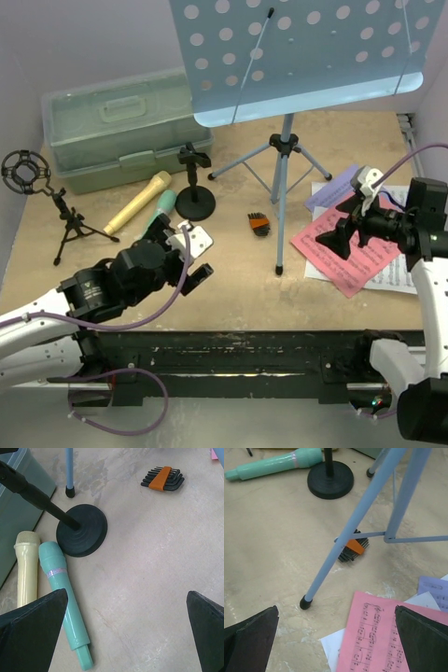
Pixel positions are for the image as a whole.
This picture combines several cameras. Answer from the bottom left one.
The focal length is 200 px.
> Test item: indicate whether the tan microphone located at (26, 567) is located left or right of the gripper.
left
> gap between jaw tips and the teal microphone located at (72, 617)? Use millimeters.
220mm
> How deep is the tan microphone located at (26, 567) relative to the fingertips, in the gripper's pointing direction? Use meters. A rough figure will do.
0.17m
